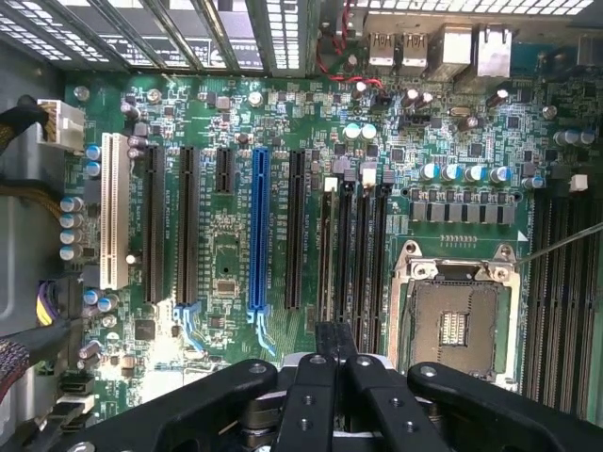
Can you tell how far the point at x=467, y=419 is from the camera? Reply in plain English.
Answer: The depth is 93 millimetres.
Is the point at x=423, y=88 at less than 160 millimetres from the camera? True or false?
Answer: False
If you measured straight from the point at x=273, y=93 to the point at x=537, y=56 with a ruler, what would you get? Reply in plain English.
Answer: About 150 millimetres.
how about the point at x=122, y=105, is it farther than 440 millimetres from the camera
True or false?
Answer: False
Guess how far the point at x=537, y=56 is from the lens. Reply in plain English.
Answer: That's 206 millimetres.
